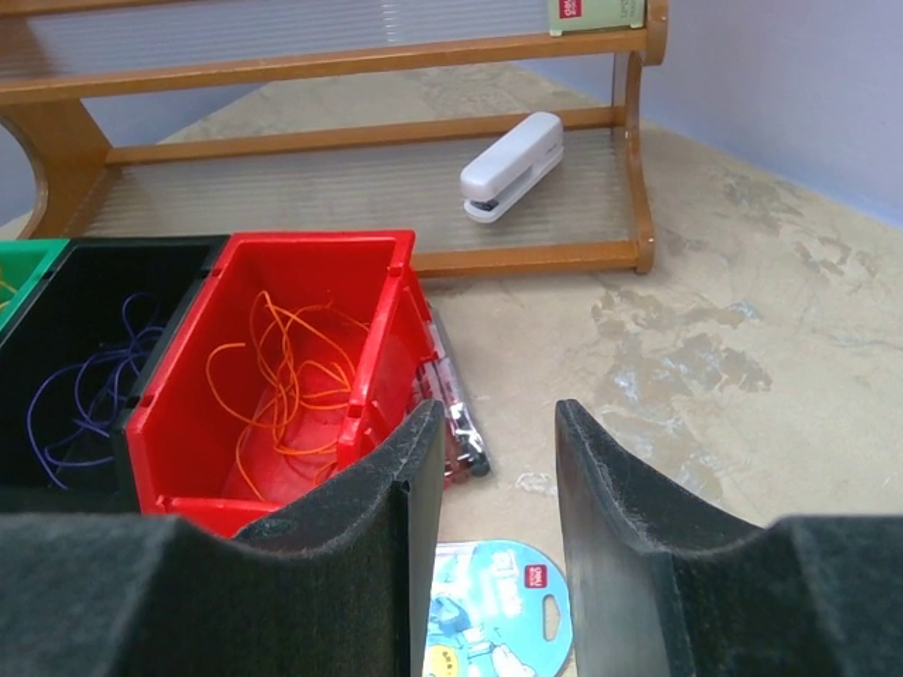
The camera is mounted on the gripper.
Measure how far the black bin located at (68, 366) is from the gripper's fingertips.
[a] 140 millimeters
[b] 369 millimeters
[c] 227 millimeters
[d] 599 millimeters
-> b
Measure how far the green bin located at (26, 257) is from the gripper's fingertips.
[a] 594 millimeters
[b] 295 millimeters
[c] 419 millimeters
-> c
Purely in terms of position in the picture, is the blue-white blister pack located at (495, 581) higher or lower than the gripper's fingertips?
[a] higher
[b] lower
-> b
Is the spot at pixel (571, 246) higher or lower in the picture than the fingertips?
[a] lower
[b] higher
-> b
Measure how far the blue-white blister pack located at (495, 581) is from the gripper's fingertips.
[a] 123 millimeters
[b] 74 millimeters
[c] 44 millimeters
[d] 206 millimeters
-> d
